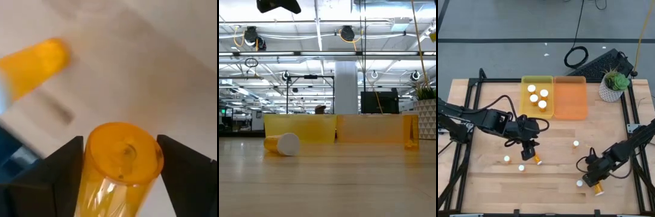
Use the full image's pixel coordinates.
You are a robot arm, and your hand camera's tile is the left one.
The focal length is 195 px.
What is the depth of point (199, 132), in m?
0.122
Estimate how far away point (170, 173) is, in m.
0.086
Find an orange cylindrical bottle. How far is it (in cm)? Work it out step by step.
Pixel: (121, 163)
Endpoints: (83, 166), (155, 179)
Apparent size = sqrt((155 - 83)^2 + (179 - 166)^2) = 73 px
Physical size: about 3.5 cm
Depth = focal length * physical size / apparent size = 195 * 3.5 / 73 = 9.3 cm
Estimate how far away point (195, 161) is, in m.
0.072
